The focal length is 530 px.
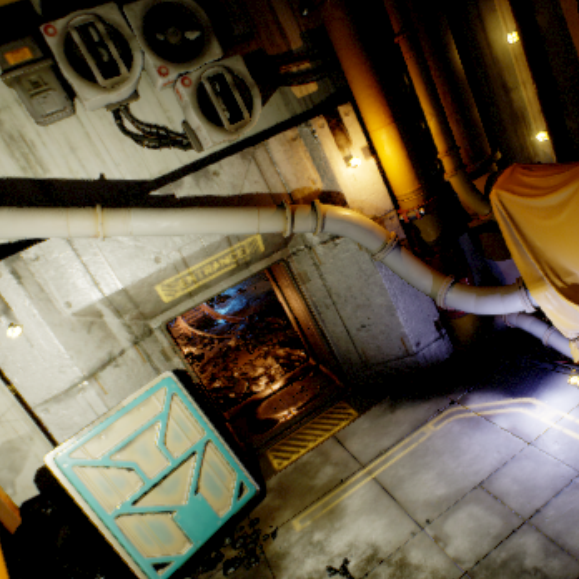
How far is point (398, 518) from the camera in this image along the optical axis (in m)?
5.54

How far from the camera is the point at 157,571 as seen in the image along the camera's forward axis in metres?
6.35

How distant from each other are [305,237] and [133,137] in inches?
97.6

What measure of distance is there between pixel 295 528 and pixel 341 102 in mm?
5614

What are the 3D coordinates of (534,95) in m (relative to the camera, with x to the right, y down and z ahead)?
(3.38, -2.66, 6.89)

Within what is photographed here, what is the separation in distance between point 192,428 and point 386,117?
4735 mm

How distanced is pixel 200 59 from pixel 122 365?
3.78 meters

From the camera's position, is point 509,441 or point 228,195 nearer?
point 509,441

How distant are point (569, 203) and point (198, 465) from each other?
17.5 ft

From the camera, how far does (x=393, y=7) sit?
20.8 feet

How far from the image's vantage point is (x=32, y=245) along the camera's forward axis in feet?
22.2

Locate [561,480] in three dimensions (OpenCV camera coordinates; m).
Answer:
(2.69, 1.89, 4.84)

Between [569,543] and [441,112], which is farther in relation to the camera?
[441,112]

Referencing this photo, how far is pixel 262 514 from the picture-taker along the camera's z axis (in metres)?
6.83

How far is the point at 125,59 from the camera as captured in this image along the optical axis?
6324 mm

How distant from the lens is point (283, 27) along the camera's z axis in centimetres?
718

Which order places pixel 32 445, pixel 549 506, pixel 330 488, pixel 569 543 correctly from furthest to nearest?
pixel 32 445
pixel 330 488
pixel 549 506
pixel 569 543

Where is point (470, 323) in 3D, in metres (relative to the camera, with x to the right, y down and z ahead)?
(2.79, 0.53, 7.79)

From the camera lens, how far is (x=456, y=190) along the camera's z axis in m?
6.82

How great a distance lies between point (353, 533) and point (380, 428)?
70.5 inches

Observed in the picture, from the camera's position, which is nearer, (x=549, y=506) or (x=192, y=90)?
(x=549, y=506)

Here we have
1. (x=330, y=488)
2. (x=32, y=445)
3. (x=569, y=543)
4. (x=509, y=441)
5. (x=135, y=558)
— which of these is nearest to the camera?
(x=569, y=543)

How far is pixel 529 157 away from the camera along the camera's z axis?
7.54m
